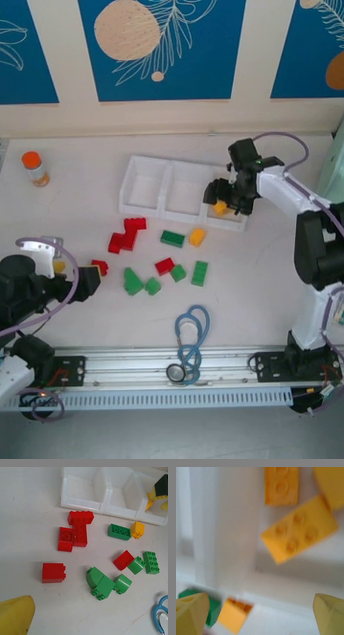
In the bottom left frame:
How far is the orange lego located at (137, 530) in front of your fingers, counting only the gripper's forward direction? [inches] Reply in plain English. That'd be 12.9 inches.
How far is the lone red lego located at (53, 572) from my fingertips? [inches] Reply in plain English. About 7.5 inches straight-line.
Tell me whether the jaws would still fall short of the green brick located at (119, 531) once pushed 30 inches along their axis. no
To grab the orange lego located at (137, 530), do I steer left or right? Reply in plain English. Right, as far as I can tell.
Need the left-right offset of the green brick located at (119, 531) wrt the fingertips. [inches] Reply in plain English. Roughly 2.0 inches right.
